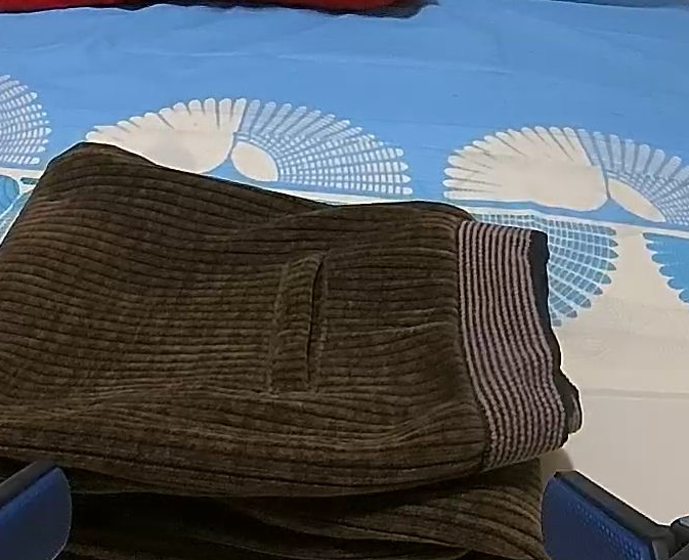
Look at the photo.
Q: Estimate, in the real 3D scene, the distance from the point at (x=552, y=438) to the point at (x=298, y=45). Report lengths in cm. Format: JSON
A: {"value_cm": 64.8}
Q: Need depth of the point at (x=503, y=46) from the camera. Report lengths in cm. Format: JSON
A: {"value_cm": 86.0}
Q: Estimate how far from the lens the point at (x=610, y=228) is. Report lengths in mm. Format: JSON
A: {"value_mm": 559}
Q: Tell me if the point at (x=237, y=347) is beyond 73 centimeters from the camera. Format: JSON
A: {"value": false}
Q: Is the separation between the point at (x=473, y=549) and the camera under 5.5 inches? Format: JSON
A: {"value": false}
